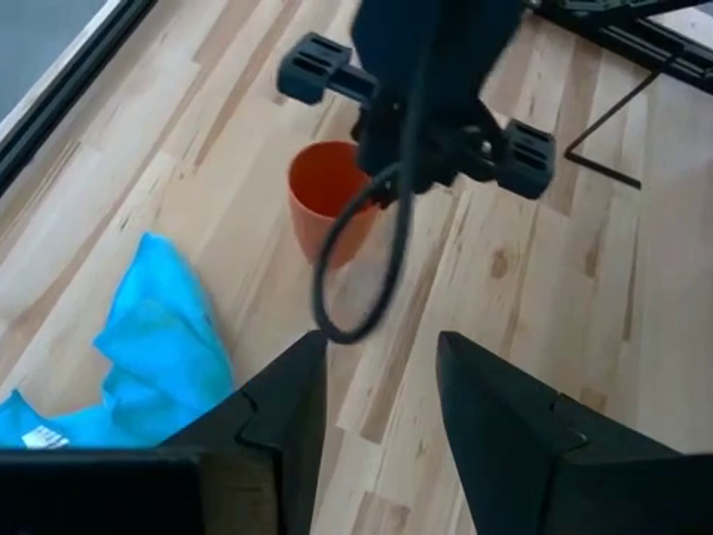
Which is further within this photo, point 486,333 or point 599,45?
point 599,45

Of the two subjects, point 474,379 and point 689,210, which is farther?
point 689,210

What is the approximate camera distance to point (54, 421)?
1.180 feet

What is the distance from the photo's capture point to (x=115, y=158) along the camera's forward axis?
471 mm

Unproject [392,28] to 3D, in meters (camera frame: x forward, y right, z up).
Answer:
(0.194, 0.014, 0.096)

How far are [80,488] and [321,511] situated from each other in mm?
417

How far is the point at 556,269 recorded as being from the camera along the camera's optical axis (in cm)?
54.9

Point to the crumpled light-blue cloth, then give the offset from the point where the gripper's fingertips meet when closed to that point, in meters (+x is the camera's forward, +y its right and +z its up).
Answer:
[158, 342], offset (0.267, -0.165, -0.039)

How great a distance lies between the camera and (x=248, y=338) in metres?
0.441

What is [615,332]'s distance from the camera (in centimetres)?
53.8

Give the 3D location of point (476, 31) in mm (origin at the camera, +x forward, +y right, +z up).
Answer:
(184, 45, 90)

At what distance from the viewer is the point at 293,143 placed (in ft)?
1.728

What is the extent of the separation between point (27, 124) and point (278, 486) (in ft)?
1.707

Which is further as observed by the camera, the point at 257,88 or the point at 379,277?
the point at 257,88

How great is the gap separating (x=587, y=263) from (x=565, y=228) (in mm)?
49

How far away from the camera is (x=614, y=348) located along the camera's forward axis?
20.90 inches

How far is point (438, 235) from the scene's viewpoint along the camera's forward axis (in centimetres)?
52.8

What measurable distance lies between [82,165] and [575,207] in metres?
0.549
